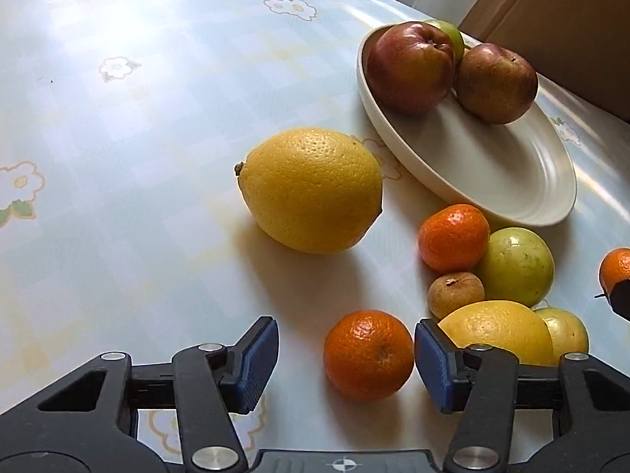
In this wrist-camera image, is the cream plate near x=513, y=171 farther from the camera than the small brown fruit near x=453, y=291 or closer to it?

Farther.

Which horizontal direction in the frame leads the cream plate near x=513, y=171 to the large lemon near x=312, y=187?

Left.

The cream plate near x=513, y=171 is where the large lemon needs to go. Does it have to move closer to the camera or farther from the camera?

Farther.

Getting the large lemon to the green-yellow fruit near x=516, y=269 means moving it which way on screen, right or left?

Right.

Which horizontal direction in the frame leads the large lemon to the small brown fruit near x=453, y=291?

Right.

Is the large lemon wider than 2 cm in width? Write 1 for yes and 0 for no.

1

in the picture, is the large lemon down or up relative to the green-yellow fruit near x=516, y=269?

Up.

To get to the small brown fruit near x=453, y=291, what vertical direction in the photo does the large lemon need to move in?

Down.

